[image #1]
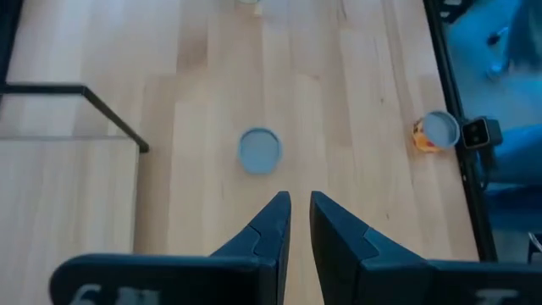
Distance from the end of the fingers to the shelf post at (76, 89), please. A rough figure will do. 23 centimeters
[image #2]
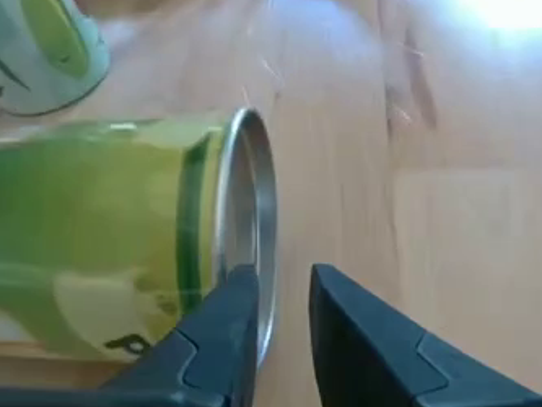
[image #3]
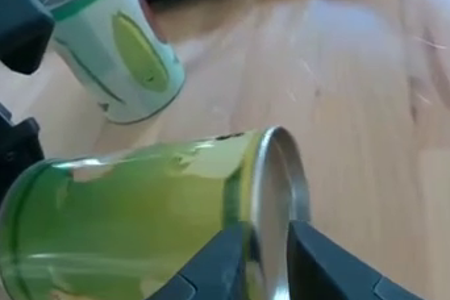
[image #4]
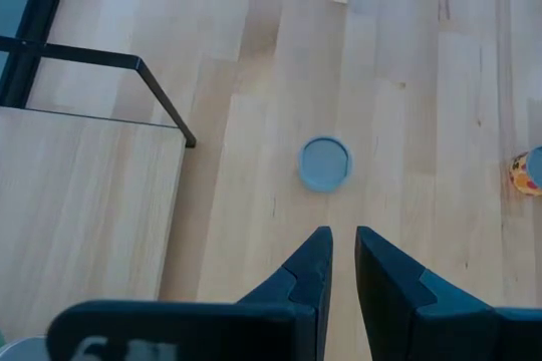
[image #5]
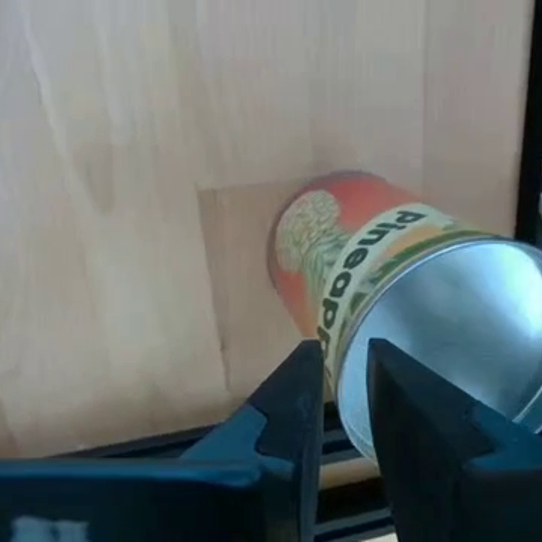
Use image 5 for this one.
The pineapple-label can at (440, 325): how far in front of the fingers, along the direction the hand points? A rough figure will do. 2 centimeters
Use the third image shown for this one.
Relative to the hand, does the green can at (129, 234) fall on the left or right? Left
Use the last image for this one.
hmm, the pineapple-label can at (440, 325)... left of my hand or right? Right
